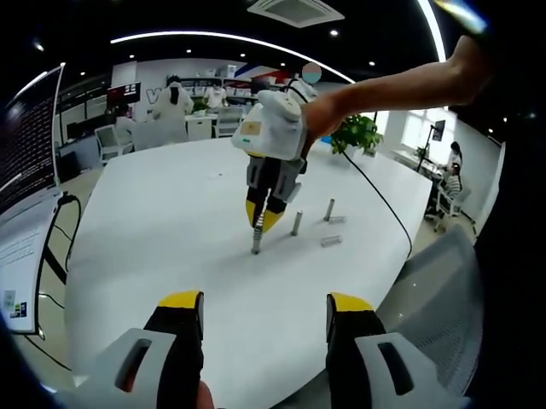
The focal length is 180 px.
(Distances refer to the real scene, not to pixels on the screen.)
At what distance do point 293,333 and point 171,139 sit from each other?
4.591 feet

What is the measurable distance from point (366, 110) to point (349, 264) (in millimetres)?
278

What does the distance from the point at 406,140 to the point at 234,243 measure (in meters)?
5.970

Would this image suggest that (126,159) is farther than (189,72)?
No

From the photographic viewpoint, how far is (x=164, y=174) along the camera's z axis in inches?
22.54

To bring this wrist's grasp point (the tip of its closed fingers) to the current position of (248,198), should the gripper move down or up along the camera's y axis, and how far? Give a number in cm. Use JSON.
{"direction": "up", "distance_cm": 7.9}

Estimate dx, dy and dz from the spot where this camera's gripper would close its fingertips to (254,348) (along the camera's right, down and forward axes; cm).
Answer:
(-2.1, 11.5, 6.7)

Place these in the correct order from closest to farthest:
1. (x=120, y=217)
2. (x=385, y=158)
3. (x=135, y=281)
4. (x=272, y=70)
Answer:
(x=135, y=281)
(x=120, y=217)
(x=385, y=158)
(x=272, y=70)

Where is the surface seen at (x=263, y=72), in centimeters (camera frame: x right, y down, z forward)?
(-19.3, -498.2, 498.6)

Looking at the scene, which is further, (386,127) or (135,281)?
(386,127)

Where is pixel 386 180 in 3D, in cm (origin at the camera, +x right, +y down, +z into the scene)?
(66.3, -18.0, 84.6)

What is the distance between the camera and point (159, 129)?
3.394 feet

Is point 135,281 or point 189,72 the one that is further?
point 189,72

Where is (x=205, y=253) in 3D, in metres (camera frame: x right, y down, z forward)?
(-0.115, 0.075, 0.308)

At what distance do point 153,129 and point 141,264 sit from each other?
1.162 meters

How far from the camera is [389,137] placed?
4.315m

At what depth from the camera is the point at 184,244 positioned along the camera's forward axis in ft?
1.039

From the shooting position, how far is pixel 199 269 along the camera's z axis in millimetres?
277

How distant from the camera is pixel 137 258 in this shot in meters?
0.265

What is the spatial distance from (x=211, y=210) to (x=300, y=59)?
21.352 feet

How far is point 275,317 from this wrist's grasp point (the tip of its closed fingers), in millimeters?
141

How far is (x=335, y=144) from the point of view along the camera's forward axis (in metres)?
0.811

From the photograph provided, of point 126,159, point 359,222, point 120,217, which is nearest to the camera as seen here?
point 120,217

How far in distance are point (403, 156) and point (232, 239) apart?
12.013 ft

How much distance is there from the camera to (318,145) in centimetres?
129.0

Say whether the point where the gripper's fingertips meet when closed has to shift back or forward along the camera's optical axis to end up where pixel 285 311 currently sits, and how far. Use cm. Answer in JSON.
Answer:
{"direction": "forward", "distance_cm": 11.9}

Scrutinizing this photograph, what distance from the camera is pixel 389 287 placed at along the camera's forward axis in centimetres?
27.4
